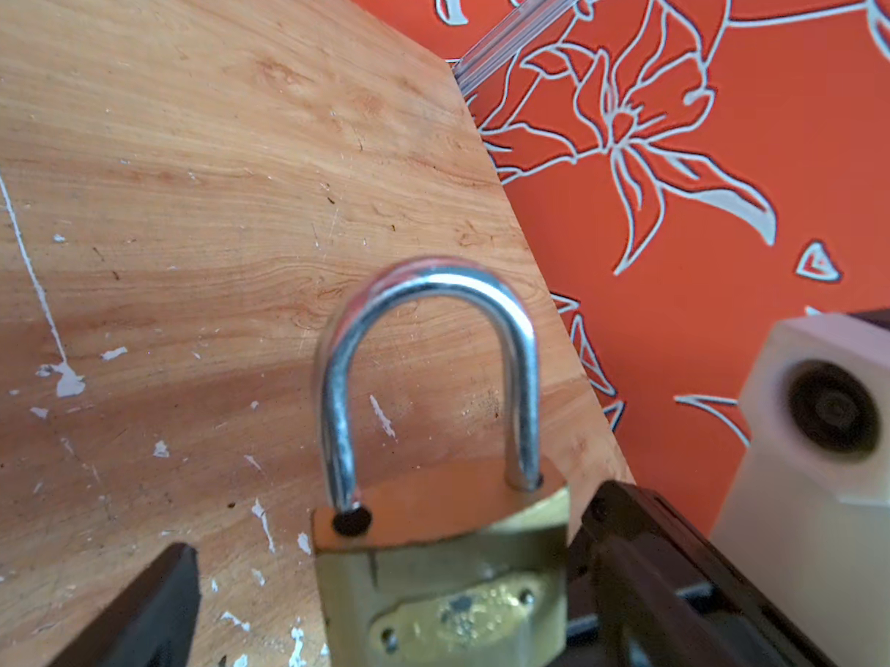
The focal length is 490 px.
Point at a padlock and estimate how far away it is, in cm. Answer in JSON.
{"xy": [437, 559], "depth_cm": 8.6}
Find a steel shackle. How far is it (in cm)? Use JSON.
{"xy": [433, 275], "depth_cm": 7.8}
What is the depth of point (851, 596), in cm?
11.6
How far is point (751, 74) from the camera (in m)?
0.56
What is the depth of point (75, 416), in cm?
19.0
